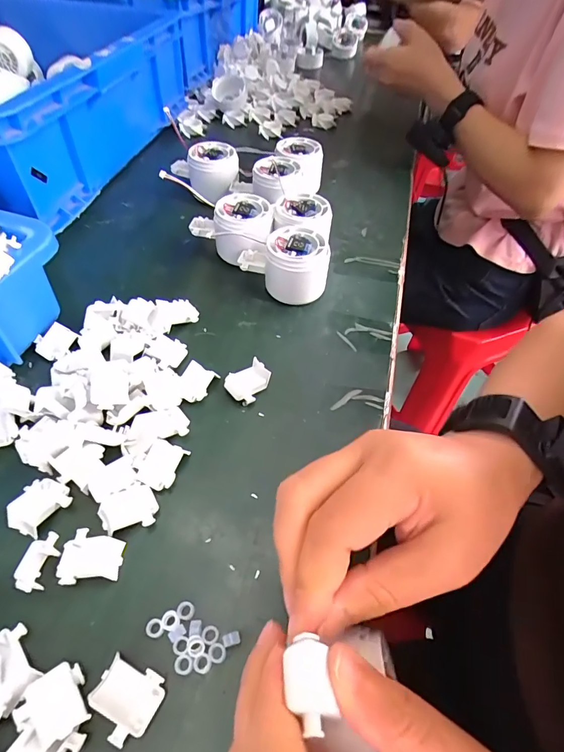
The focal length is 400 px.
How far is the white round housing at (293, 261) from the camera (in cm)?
37.7
